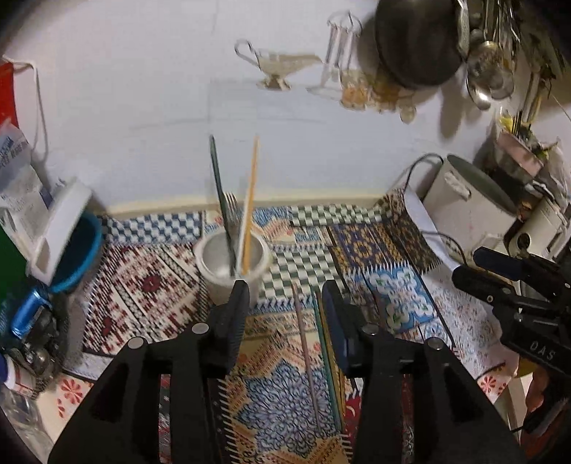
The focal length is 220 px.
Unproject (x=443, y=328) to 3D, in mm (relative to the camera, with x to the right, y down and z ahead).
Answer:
(292, 179, 308)

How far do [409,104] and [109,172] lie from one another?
0.586 metres

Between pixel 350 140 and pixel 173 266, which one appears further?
pixel 350 140

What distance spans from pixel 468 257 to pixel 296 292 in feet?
1.341

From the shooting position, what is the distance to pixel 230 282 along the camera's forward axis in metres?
0.237

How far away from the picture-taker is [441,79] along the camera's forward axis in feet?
0.836

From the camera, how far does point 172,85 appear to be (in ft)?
0.789

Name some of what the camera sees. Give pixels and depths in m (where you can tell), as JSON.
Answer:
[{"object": "cup", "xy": [231, 263], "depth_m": 0.290}, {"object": "dark stick", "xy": [219, 185]}, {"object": "rice cooker", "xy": [464, 211], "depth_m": 0.357}, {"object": "fork", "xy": [231, 211]}, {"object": "tub", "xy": [77, 251]}, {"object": "wall", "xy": [140, 105], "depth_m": 0.244}]

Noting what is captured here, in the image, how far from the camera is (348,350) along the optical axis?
7.1 cm

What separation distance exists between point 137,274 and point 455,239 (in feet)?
2.065

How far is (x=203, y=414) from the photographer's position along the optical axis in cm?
4.1

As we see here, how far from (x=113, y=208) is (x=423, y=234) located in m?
0.662

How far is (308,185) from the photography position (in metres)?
0.445

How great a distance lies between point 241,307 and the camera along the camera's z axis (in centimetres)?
9.9

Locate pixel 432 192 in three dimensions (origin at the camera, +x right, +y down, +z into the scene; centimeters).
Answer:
(36.1, -9.6, 45.6)

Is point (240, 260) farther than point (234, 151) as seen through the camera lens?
No

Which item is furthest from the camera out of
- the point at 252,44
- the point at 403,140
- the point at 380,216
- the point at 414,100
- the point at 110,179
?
the point at 380,216

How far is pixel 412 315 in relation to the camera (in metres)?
0.326
